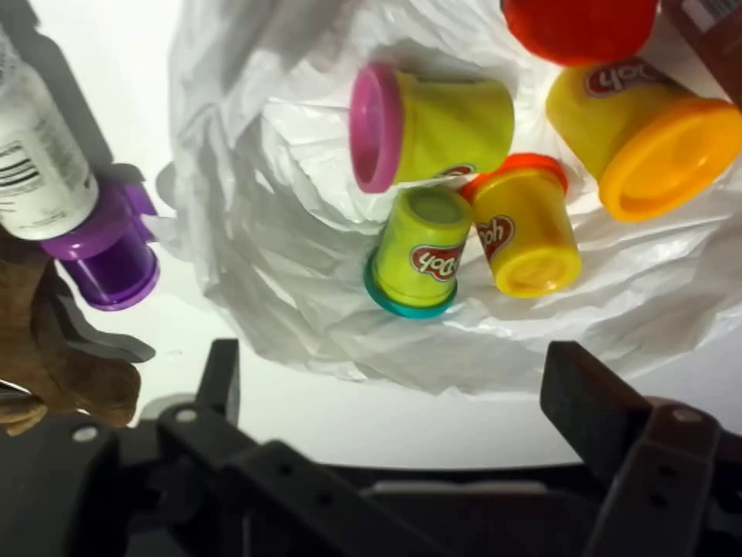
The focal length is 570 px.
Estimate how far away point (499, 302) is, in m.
0.286
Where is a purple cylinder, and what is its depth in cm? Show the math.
Location: (103, 254)
Edge pixels: (75, 280), (141, 226)
Span in the image = √((141 − 75)² + (280 − 226)²) = 85 px
True span ≈ 4.3 cm
Depth = focal length × true span / span in the image = 570 × 4.3 / 85 = 28.8 cm
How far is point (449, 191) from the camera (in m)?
0.278
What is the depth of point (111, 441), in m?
0.106
